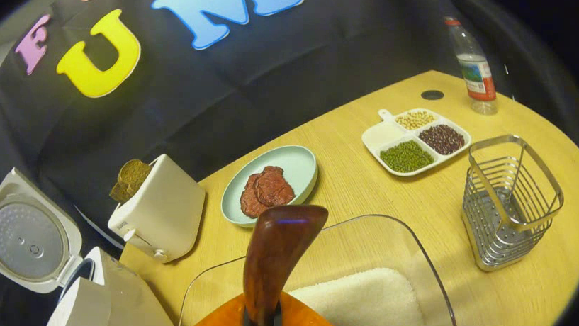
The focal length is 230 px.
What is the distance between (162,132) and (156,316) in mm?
577

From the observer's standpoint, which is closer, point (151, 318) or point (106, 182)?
point (151, 318)

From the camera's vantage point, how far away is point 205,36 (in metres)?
0.503

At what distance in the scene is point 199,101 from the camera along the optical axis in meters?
0.594

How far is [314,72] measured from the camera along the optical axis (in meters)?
0.586

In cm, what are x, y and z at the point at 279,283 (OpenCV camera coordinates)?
(-0.3, 6.1, 8.9)

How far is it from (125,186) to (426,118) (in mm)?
585

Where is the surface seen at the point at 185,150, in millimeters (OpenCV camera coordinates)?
(-321, -52, 658)

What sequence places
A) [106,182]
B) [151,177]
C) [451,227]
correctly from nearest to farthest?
[451,227] → [151,177] → [106,182]

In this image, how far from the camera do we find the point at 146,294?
260 millimetres

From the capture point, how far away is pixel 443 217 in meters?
0.221

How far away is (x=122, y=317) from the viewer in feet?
0.507

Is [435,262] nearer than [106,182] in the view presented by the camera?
Yes

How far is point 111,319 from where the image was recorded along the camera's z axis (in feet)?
0.444

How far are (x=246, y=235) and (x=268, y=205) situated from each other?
0.070m

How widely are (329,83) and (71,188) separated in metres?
1.019

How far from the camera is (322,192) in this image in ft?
1.195

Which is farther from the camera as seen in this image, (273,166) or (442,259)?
(273,166)

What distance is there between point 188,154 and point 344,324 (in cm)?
66.0

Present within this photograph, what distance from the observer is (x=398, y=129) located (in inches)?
15.46

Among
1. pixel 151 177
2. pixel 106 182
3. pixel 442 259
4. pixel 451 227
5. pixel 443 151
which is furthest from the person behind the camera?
pixel 106 182

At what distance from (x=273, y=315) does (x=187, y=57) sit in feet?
2.182

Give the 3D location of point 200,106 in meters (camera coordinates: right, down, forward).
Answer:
(-0.246, -0.191, 0.600)
